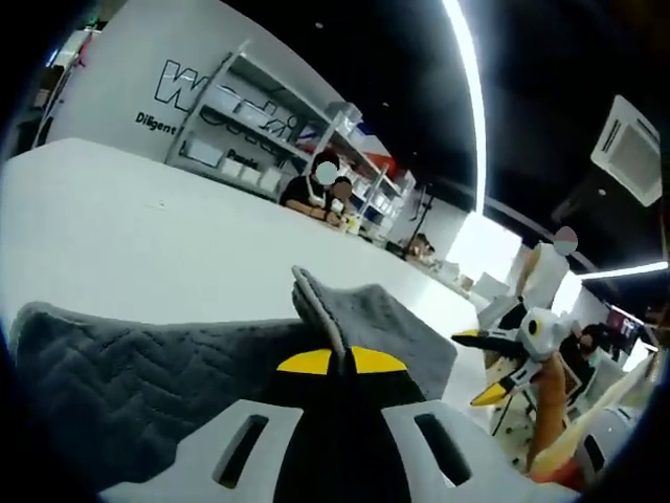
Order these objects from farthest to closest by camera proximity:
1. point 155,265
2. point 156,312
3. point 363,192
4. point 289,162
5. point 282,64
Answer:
point 363,192 → point 289,162 → point 282,64 → point 155,265 → point 156,312

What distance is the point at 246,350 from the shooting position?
142mm

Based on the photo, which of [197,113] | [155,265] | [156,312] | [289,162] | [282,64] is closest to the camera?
[156,312]

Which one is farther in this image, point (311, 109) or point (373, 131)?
point (373, 131)

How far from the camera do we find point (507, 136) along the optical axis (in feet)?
7.136

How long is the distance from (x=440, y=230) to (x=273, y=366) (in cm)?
633.8

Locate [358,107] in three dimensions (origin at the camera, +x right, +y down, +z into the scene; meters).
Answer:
(0.330, -2.404, 3.152)

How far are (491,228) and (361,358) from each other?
257.49 inches

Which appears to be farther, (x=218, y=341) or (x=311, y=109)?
(x=311, y=109)

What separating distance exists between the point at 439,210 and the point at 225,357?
21.378ft

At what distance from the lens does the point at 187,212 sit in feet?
1.215

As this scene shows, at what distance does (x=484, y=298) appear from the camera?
15.682 feet

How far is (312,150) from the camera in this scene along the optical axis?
2711mm

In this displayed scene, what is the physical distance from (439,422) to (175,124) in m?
2.718

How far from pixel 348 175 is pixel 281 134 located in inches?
46.21

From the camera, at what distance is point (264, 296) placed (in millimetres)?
264

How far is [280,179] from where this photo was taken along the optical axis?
100.57 inches

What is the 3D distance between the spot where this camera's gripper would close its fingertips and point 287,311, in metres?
0.148

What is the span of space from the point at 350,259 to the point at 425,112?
10.185 feet

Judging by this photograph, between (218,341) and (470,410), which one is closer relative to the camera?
(218,341)

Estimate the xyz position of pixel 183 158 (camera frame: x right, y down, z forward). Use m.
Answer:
(-1.459, -0.871, 1.583)

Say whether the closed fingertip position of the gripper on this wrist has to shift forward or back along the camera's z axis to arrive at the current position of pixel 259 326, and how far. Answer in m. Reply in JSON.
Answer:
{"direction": "forward", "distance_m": 0.049}

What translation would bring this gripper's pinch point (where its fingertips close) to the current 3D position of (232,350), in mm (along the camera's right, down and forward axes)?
(-73, 20, 10)

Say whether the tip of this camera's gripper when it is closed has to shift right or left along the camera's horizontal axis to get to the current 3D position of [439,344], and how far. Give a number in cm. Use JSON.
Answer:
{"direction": "right", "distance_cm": 14.3}

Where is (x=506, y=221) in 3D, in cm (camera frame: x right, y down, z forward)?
(453.0, -80.5, 473.4)

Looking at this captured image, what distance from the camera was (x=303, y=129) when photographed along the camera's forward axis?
2.786 meters

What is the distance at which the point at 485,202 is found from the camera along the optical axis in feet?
14.602
